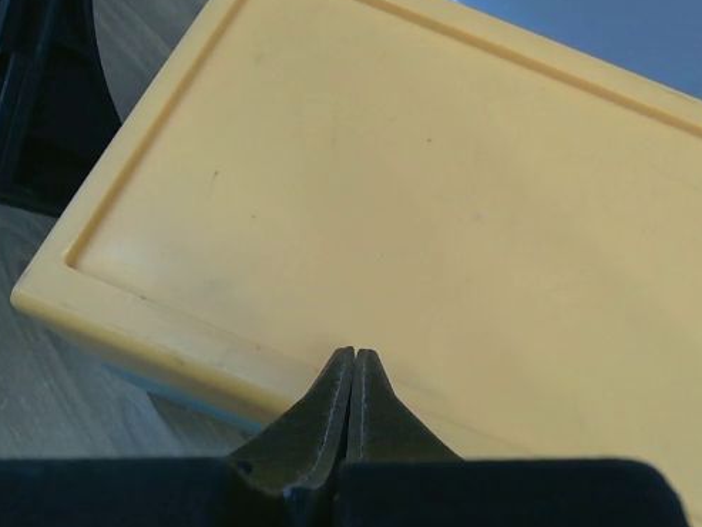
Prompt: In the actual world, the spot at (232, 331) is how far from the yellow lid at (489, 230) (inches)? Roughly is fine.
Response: ~3 in

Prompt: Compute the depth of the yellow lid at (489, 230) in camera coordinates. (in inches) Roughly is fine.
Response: ~7 in

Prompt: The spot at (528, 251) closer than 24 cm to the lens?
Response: yep

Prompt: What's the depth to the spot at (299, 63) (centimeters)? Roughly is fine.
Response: ~20 cm

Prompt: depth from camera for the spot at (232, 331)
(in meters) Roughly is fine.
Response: ~0.16 m

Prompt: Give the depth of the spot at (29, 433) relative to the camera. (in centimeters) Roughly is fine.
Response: ~28 cm

